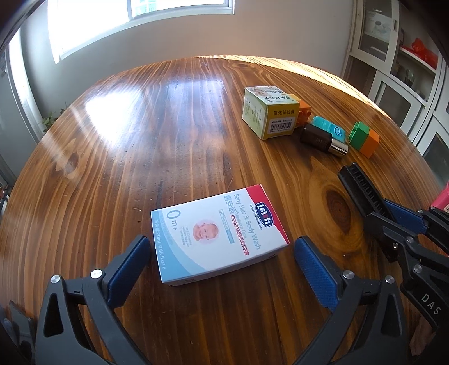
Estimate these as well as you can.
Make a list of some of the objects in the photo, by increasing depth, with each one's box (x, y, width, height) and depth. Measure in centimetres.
1. white baby wash box: [151, 185, 138, 100]; 9.4 cm
2. yellow green medicine box: [242, 86, 57, 54]; 15.4 cm
3. green orange toy block: [348, 121, 22, 30]; 16.5 cm
4. black bottle: [300, 123, 49, 33]; 16.7 cm
5. orange toy block: [288, 94, 23, 34]; 18.1 cm

